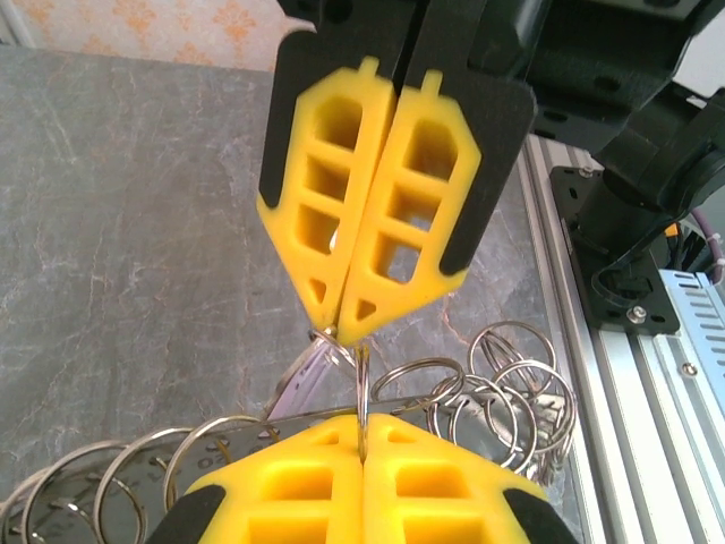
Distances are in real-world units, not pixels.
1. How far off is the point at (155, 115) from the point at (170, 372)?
33.6 cm
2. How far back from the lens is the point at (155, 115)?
50.8 cm
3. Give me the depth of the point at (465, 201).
9.0 cm
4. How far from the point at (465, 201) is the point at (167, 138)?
47.0 cm
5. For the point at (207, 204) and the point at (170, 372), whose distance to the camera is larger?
The point at (207, 204)
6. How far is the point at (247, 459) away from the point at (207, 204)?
37.8 cm
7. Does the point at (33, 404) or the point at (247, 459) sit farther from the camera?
The point at (33, 404)
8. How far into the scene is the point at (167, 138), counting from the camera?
48.0 cm
